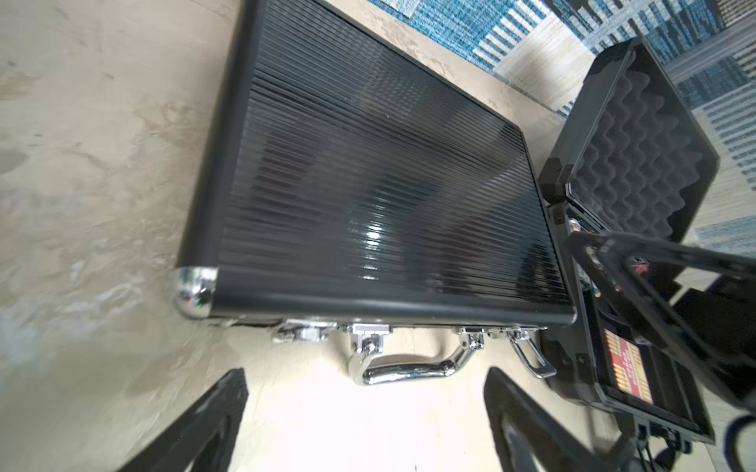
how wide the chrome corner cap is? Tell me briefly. For the chrome corner cap, the width is 1.5 centimeters.
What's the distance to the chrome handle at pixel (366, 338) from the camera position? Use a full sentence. The chrome handle at pixel (366, 338) is at a depth of 15.9 centimeters.
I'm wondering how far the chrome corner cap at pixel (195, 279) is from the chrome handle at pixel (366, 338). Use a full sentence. The chrome handle at pixel (366, 338) and the chrome corner cap at pixel (195, 279) are 9.7 centimeters apart.
